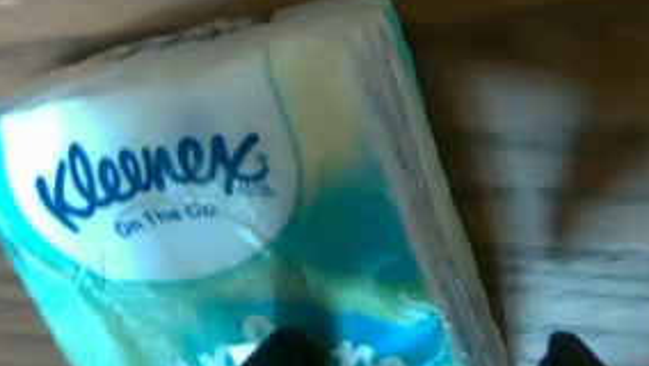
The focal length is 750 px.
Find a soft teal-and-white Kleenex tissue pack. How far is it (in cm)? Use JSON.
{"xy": [204, 181], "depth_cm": 8.4}
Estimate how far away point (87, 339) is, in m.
0.094
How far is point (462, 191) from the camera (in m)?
0.106
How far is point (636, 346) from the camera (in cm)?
11.0
